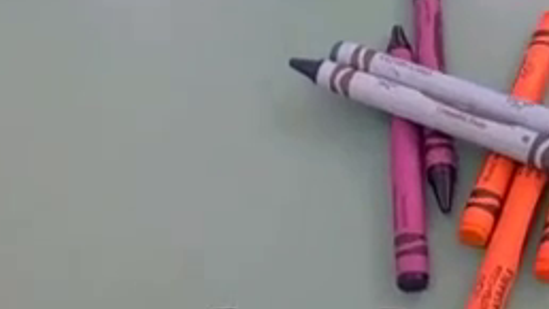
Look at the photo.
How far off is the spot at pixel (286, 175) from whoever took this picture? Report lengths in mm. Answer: about 210 mm
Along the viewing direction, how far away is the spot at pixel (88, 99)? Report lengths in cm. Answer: about 24.4 cm
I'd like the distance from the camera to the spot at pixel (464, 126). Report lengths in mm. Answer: about 192 mm
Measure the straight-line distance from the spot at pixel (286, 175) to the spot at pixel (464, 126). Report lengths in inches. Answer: about 2.1 in
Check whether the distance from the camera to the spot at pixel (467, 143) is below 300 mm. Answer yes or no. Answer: yes
